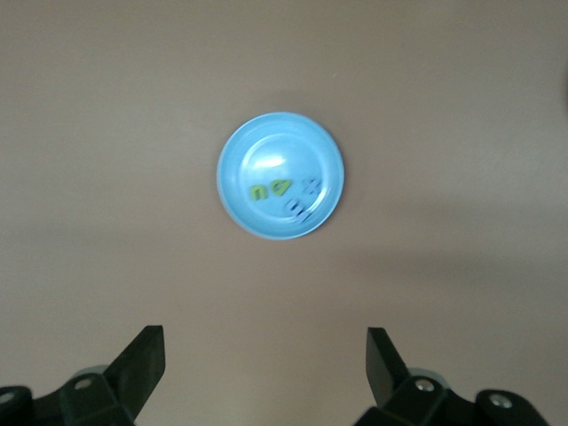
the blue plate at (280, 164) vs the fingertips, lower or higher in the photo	higher
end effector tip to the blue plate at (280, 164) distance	42.4 cm
